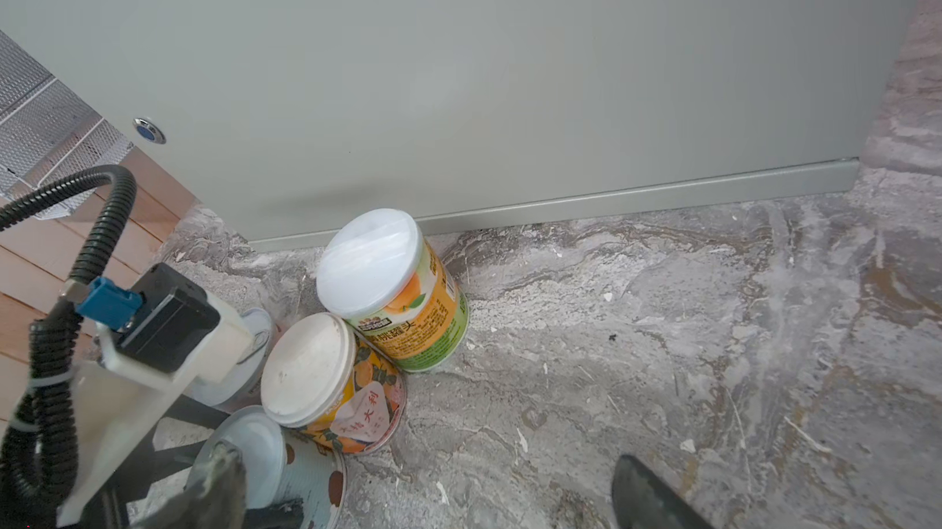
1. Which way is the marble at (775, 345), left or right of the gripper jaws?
For alignment with the marble at (775, 345), the direction of travel is right.
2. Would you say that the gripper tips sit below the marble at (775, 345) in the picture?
Yes.
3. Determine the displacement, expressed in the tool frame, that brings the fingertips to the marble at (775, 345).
Using the gripper's own axes, the move from the fingertips to the marble at (775, 345) is 6.9 inches to the right, 1.4 inches down and 3.5 inches forward.
